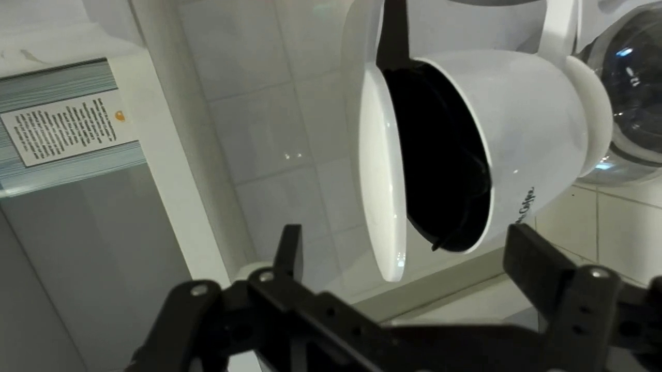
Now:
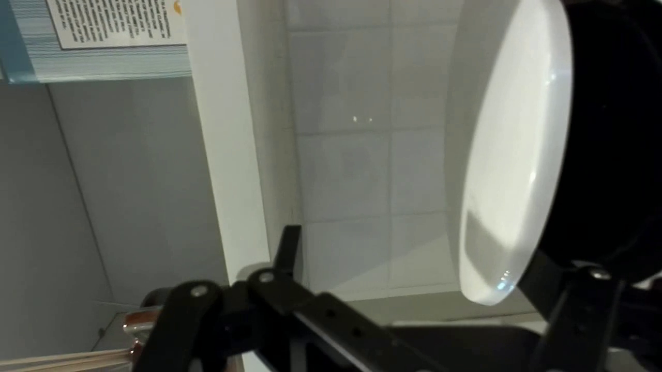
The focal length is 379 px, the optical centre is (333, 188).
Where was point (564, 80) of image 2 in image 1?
[393, 127]
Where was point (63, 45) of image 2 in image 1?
[26, 164]
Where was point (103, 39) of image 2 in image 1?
[61, 152]
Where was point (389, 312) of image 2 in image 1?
hidden
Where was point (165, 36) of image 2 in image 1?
[112, 139]
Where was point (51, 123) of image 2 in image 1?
[2, 227]
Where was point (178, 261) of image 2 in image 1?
[150, 325]
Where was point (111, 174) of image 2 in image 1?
[69, 260]
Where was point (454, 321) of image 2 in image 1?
[410, 311]
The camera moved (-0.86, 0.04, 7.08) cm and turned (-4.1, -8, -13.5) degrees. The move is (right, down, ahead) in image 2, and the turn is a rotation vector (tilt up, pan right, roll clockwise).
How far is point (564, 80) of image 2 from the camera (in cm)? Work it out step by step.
Match in image 1: (393, 127)
Lens distortion: small
Without the rotation = (393, 127) rotated by (4.1, 8, 13.5) degrees = (466, 119)
Disparity in x = 466 - 564 = -98 px
Pixels from centre = 466 - 333 = 133 px
Depth = (focal length · move right - pixels from centre · move ahead) / disparity = (379 · (-0.86) - 133 · 7.08) / (-98) = (-325.94 - 941.64) / (-98) = -1267.58 / (-98) = 12.9 cm
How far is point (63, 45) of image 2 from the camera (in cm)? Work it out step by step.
Match in image 1: (26, 164)
Lens distortion: small
Without the rotation = (26, 164) rotated by (4.1, 8, 13.5) degrees = (117, 81)
Disparity in x = 117 - 63 = 54 px
Pixels from centre = 117 - 333 = -216 px
Depth = (focal length · move right - pixels from centre · move ahead) / disparity = (379 · (-0.86) - (-216) · 7.08) / 54 = (-325.94 - (-1529.28)) / 54 = 1203.34 / 54 = 22.3 cm
